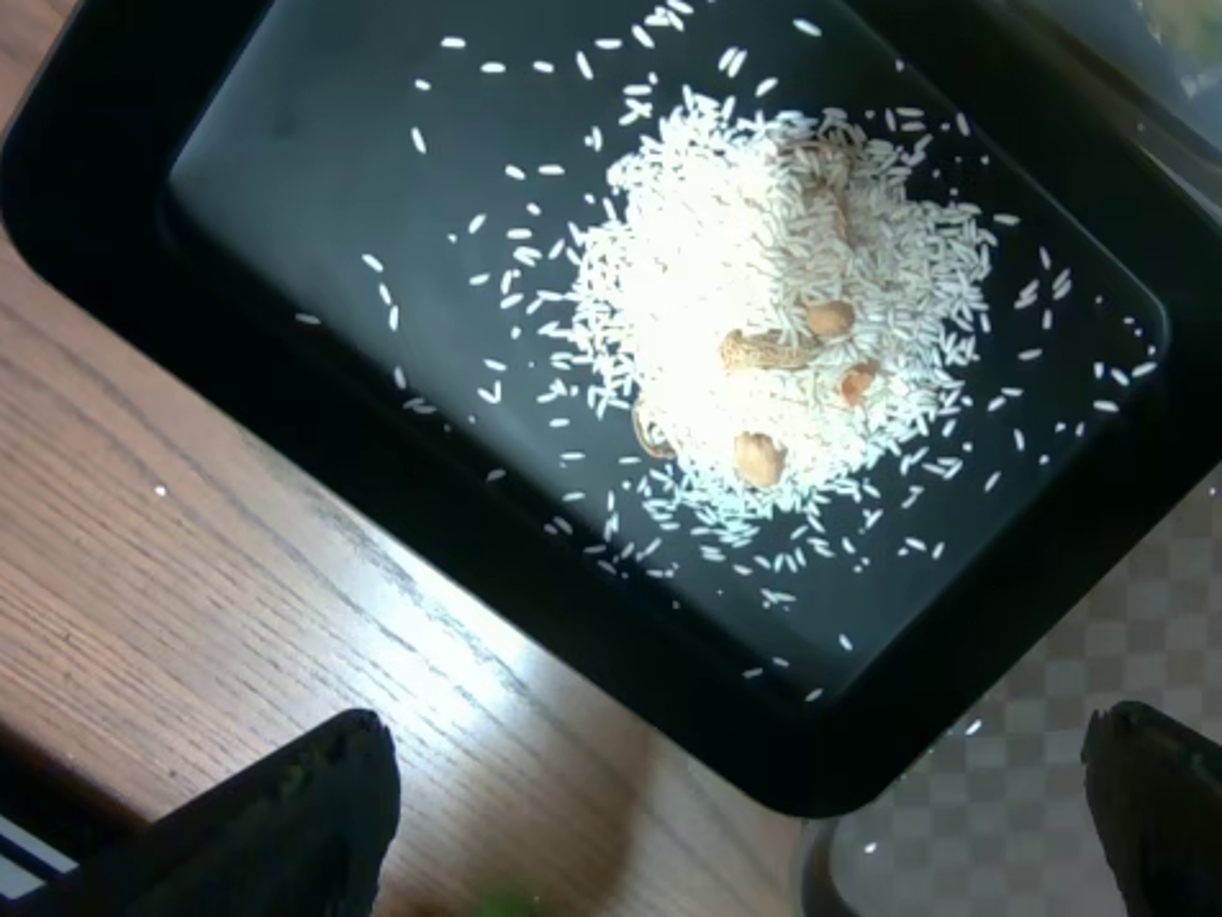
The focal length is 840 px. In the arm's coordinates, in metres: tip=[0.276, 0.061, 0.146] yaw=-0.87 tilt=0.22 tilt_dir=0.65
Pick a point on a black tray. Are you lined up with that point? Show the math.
Black tray: at (206, 183)
Going straight down, the gripper lands at: (725, 452)
Gap right in the image ≈ -0.145 m
Gap up in the image ≈ 0.074 m
Image right, in the arm's axes = (cos(yaw), sin(yaw)) = (cos(-0.87), sin(-0.87)) = (0.645, -0.764)
Image up, in the arm's axes = (-sin(yaw), cos(yaw)) = (0.764, 0.645)
Move = gap right × image right + gap up × image up = -0.145 × (0.645, -0.764) + 0.074 × (0.764, 0.645) = (-0.037, 0.159) m
New position = tip + move = (0.276, 0.061) + (-0.037, 0.159) = (0.239, 0.220) m
Distance to move = √((-0.037)² + 0.159²) = 0.163 m
Lined up (within 0.02 m)? 0.163 ≥ 0.02, so no
